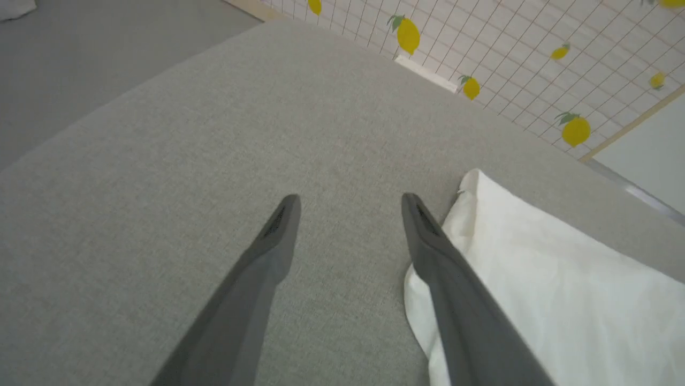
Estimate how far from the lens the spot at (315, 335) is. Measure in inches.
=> Roughly 6.6 inches.
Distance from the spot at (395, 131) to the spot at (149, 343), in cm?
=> Roughly 27.5 centimetres.
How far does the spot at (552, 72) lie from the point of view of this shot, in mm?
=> Roughly 714 millimetres.
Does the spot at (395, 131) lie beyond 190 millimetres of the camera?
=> Yes.
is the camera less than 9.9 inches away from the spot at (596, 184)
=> No.
